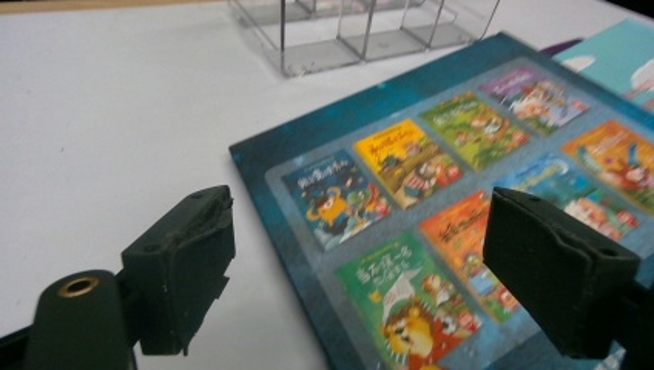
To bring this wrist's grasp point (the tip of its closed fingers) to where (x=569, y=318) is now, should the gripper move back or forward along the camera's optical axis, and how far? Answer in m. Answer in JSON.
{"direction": "back", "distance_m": 0.044}

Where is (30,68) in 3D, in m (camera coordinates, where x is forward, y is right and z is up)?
(0.234, -0.209, 0.082)

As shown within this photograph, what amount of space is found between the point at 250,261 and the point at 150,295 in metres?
0.123

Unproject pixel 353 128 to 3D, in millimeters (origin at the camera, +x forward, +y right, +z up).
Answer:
(239, 19, 40)

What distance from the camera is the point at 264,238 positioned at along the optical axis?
0.659 ft

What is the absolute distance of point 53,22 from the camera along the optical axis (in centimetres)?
29.0

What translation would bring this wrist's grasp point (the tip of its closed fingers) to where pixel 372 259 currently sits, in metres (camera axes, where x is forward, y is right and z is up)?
(0.067, 0.015, -0.033)

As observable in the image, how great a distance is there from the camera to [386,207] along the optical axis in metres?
0.200

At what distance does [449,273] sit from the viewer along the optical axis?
17.5 cm

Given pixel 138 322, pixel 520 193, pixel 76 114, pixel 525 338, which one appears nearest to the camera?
pixel 138 322

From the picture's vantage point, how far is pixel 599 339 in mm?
68

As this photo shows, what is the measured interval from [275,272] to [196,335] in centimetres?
5.2

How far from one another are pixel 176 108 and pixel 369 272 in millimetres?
199

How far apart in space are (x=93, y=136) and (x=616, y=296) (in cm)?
25.5

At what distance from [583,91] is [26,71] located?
1.340 ft

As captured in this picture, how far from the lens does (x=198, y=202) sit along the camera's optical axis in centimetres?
8.6

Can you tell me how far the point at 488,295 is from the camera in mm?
167

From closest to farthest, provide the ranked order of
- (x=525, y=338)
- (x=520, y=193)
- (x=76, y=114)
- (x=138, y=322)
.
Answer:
(x=138, y=322)
(x=520, y=193)
(x=525, y=338)
(x=76, y=114)

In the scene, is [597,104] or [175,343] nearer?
[175,343]

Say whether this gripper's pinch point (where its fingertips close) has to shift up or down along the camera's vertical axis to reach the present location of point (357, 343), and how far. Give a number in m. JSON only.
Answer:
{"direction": "down", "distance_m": 0.066}

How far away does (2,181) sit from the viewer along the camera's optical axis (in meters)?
0.164

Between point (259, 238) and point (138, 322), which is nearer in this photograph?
point (138, 322)

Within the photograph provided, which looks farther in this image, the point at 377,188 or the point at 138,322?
the point at 377,188

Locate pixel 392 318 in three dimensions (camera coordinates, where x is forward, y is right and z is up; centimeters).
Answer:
(16.2, 3.2, -6.5)

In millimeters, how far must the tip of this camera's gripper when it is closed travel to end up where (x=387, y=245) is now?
80

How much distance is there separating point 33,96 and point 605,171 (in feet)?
1.218

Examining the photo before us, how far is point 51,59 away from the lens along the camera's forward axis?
0.251m
